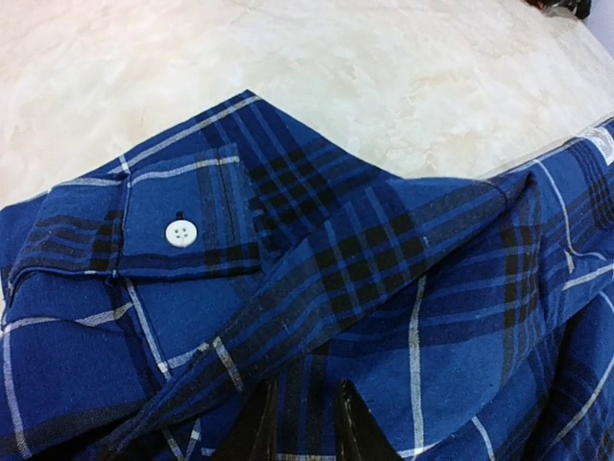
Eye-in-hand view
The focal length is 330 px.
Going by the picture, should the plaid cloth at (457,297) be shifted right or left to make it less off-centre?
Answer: left
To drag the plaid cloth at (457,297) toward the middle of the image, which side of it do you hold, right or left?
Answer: left
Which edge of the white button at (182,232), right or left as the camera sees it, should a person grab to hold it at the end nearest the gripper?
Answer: right
